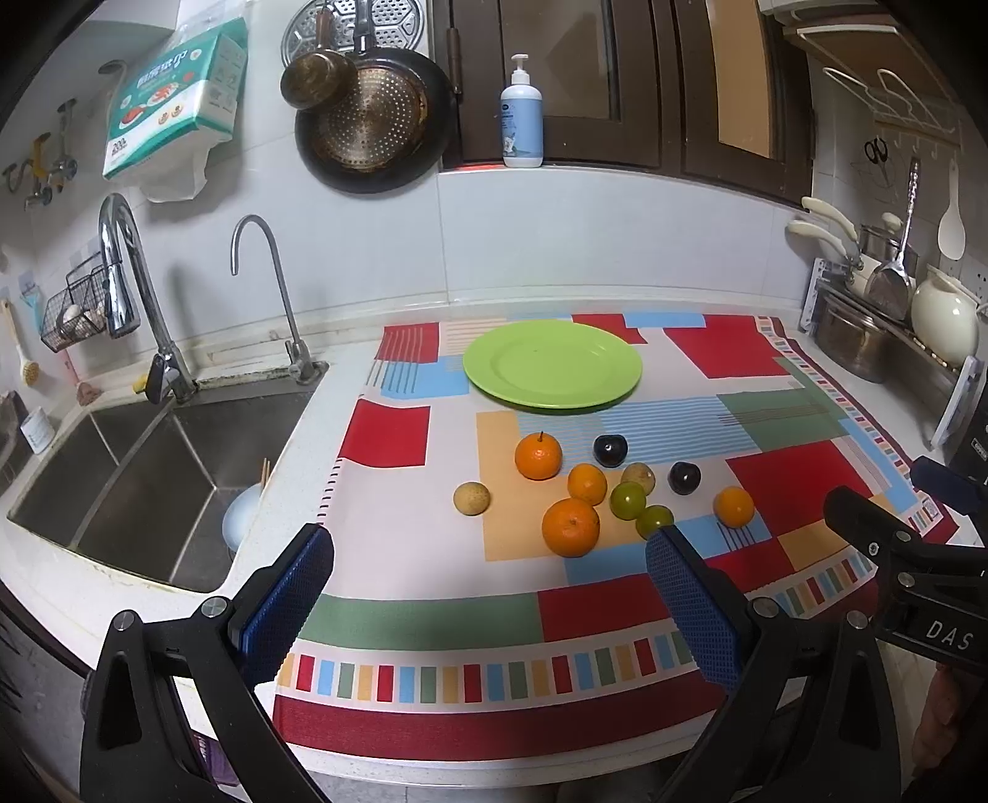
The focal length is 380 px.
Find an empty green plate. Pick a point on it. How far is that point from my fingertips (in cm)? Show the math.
Where the fingertips would meet: at (489, 518), depth ≈ 13.1 cm
Empty green plate: at (551, 365), depth ≈ 46.6 cm
Ahead = object depth − fingertip depth = 46.6 − 13.1 = 33.5 cm
Right of the fingertips ≈ 7.7 cm
Down from the fingertips ≈ -10.2 cm
Straight-line distance = √(ahead² + right² + down²) = √(33.5² + 7.7² + (-10.2)²) = 35.9 cm
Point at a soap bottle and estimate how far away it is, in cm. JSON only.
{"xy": [521, 117], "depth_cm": 40.3}
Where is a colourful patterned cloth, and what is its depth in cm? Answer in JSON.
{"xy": [772, 487], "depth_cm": 28.5}
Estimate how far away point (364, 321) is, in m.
0.560
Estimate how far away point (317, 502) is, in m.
0.306
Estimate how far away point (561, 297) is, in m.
0.563
